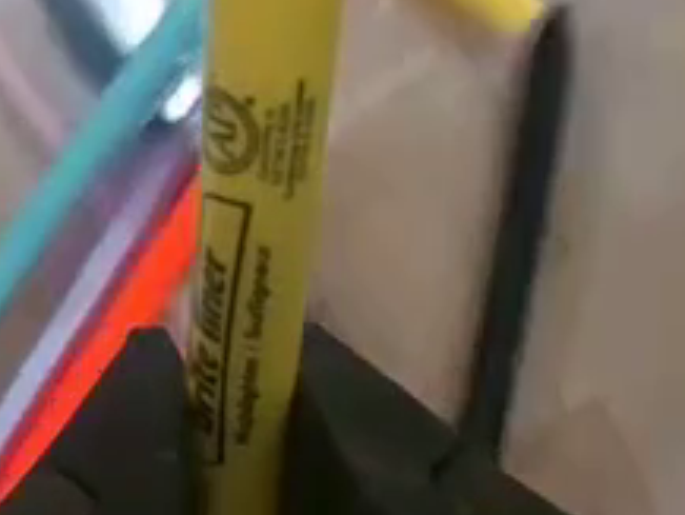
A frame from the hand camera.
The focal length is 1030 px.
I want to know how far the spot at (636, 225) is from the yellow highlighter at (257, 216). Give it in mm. The distance is about 203mm.
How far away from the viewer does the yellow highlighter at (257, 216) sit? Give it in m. Roughly 0.078m.
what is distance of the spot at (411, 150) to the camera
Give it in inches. Roughly 9.9in from the viewpoint.
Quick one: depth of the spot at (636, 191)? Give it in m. Around 0.267m.
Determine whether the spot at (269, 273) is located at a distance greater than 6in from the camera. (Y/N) N
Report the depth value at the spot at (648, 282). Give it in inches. Depth: 10.5in.
